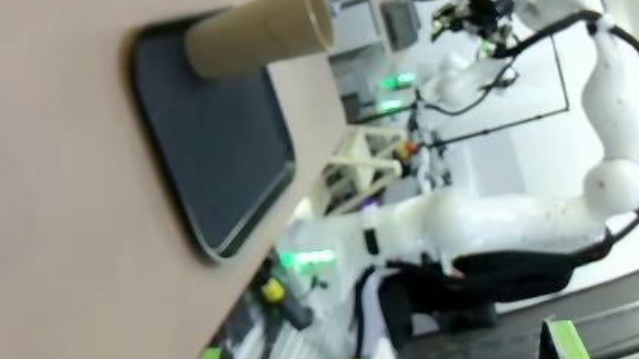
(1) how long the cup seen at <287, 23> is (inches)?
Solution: ~6.7 in
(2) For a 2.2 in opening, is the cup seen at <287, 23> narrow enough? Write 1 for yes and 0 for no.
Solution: 0
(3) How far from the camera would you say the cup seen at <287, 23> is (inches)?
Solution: ~22.5 in
